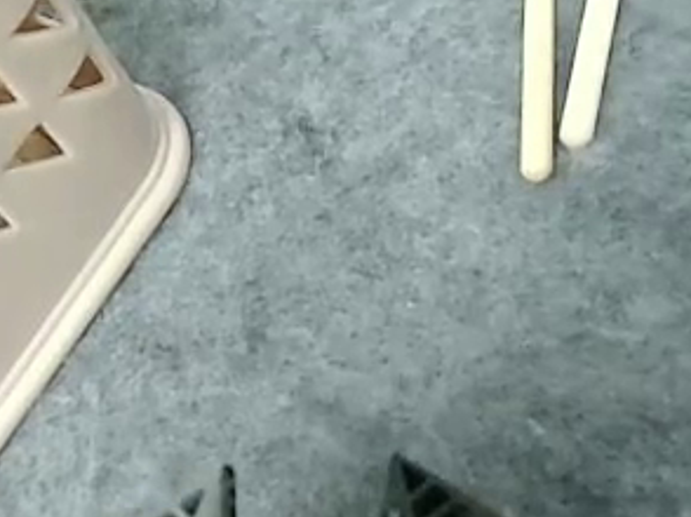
[INFO] the surface at <631, 219> observed depth (cm): 16.8
[INFO] the surface at <62, 417> observed depth (cm): 17.9
[INFO] the surface at <572, 27> observed depth (cm): 18.8
[INFO] the surface at <339, 304> observed depth (cm): 17.5
[INFO] the surface at <492, 10> observed depth (cm): 19.3
[INFO] the surface at <600, 123> observed depth (cm): 17.8
[INFO] depth reading for the surface at <278, 198> (cm): 18.7
